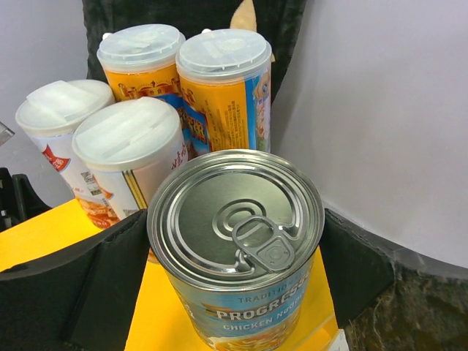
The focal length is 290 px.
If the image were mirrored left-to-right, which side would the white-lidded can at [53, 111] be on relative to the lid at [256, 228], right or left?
Right
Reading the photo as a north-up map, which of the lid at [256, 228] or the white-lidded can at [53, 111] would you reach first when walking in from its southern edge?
The lid
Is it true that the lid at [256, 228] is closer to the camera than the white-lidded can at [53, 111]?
Yes
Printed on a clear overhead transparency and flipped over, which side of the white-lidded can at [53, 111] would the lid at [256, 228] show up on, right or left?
Left
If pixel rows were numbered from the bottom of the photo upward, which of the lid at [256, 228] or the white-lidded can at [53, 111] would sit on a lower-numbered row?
The lid
